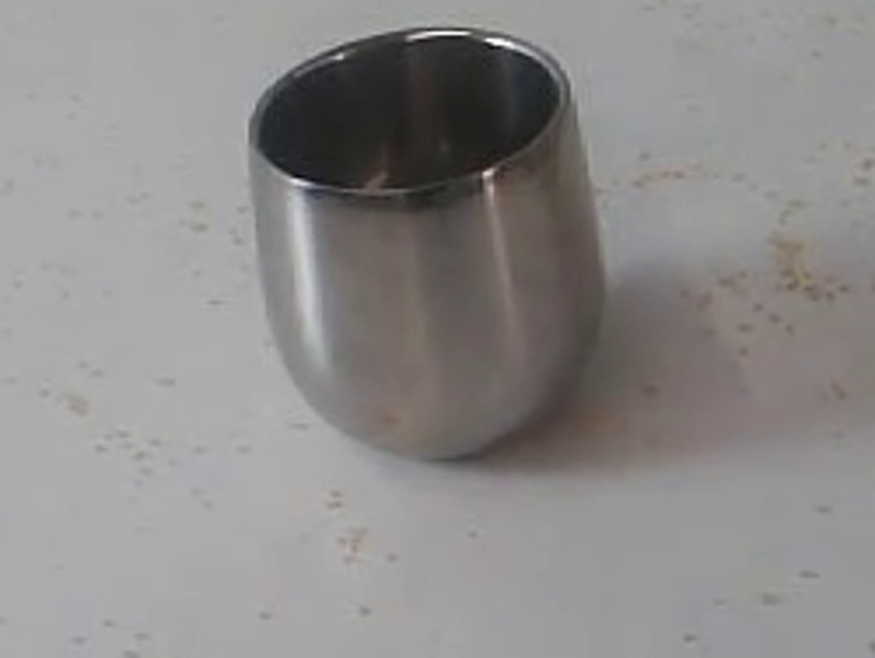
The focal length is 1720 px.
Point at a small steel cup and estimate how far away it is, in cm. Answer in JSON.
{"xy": [379, 211], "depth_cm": 32.8}
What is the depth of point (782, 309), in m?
0.400
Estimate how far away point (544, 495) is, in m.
0.362
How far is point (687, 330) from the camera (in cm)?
39.8
